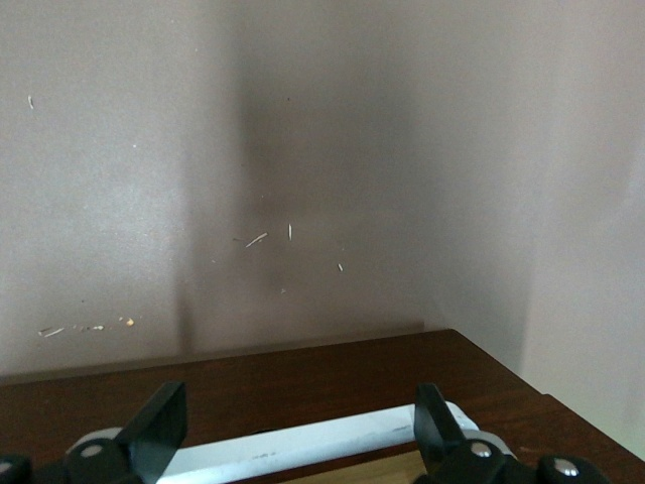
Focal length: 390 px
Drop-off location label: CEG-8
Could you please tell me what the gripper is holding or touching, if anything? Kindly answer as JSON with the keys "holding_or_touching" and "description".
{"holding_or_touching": true, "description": "a long white bar-like object between the black fingers"}
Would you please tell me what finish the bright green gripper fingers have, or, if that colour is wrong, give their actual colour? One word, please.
Black
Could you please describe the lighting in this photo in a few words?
Dim and uneven, with soft shadows
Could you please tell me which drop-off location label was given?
CEG-8
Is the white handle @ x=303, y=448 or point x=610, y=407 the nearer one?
the white handle @ x=303, y=448
